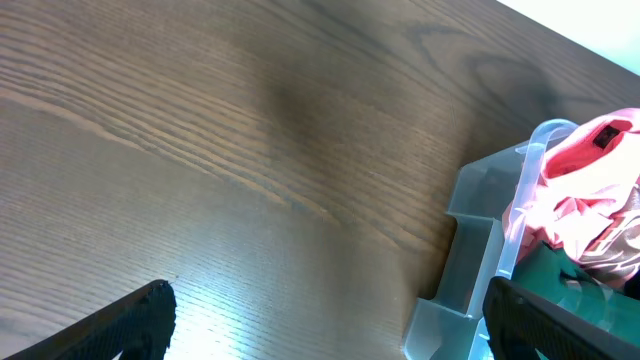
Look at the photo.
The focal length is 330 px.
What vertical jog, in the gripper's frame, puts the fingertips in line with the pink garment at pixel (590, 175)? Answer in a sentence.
For the arm to point straight at the pink garment at pixel (590, 175), its up/down shift in the tool frame is 3.1 cm down.
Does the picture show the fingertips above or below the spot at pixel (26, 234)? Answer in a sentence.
The fingertips appear below the spot at pixel (26, 234) in the picture.
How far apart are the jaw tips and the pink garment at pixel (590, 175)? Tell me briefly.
Around 25.5 cm to the pink garment at pixel (590, 175).
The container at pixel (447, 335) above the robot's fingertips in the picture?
No.
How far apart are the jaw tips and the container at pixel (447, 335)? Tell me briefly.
Around 27.3 cm to the container.
